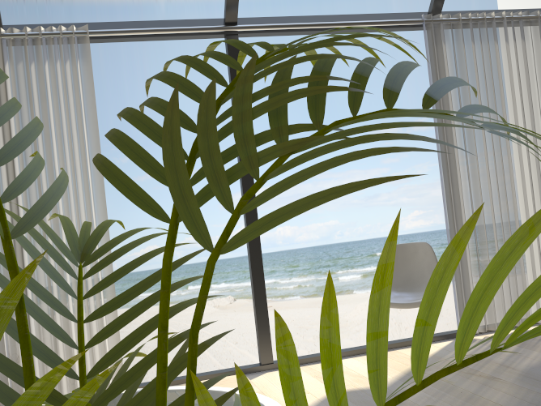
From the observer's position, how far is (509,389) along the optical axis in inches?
131

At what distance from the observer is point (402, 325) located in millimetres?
14817

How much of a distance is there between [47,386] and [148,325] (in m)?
0.36

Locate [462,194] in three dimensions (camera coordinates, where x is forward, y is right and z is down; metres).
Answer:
(4.61, 1.25, -0.06)

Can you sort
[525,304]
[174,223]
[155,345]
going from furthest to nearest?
[155,345] > [174,223] > [525,304]

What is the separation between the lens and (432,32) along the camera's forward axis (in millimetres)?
4553

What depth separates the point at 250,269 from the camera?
4363 millimetres

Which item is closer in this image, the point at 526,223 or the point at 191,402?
the point at 526,223

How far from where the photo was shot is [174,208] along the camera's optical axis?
0.65 m

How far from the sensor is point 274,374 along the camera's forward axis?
4.21 metres

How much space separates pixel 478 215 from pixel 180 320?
1433cm

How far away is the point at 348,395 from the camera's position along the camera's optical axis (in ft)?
11.7

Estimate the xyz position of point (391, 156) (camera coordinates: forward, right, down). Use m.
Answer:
(14.86, 2.53, -0.96)

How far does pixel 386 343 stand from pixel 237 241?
0.46ft

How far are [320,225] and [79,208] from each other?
1107 centimetres

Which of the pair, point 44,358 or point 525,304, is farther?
point 44,358

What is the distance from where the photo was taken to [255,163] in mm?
610

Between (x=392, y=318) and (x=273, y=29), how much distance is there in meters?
11.3

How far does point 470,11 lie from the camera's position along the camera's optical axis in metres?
4.80

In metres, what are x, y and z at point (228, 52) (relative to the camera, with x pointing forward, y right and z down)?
(4.37, -0.25, -0.92)

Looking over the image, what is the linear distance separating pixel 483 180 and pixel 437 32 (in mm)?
1004

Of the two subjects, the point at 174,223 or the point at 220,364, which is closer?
the point at 174,223

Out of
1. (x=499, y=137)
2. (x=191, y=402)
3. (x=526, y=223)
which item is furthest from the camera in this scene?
(x=499, y=137)
